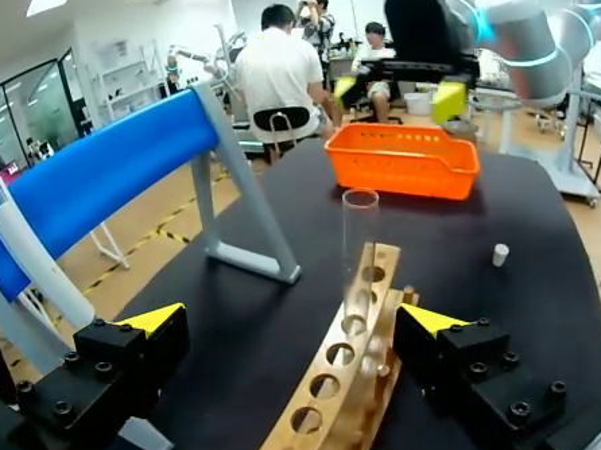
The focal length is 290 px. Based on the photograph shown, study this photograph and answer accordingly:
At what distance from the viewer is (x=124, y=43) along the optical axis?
314.7 cm

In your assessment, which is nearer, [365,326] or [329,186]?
[365,326]

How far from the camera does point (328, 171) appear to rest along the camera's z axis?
2.079 ft

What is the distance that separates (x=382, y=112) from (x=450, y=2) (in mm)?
2445

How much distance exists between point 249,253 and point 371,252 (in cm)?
28.4

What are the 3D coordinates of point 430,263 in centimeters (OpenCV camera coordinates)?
(18.3, 5.6, 37.3)

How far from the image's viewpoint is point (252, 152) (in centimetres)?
273.8

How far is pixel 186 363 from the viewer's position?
0.982 ft

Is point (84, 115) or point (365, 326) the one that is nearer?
point (365, 326)

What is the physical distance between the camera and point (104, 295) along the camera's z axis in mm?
1466

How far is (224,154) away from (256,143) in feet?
8.128

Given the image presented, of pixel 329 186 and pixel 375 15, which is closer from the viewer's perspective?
pixel 329 186

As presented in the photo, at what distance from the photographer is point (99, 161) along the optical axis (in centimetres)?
18.6

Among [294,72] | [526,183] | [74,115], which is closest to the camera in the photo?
[526,183]

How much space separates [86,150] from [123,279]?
1.761m

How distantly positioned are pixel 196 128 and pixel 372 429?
13.25 inches

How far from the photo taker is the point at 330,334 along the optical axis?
22.3 cm

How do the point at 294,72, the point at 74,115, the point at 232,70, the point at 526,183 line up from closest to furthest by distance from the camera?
the point at 526,183 < the point at 294,72 < the point at 232,70 < the point at 74,115

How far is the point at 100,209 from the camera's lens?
0.187 m

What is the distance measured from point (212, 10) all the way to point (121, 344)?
6668mm

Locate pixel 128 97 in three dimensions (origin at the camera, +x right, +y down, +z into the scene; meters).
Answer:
(-2.727, -1.986, 3.616)

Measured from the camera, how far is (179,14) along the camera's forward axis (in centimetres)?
401.0

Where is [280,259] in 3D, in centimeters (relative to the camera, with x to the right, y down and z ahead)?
(-2.5, 4.5, 37.3)
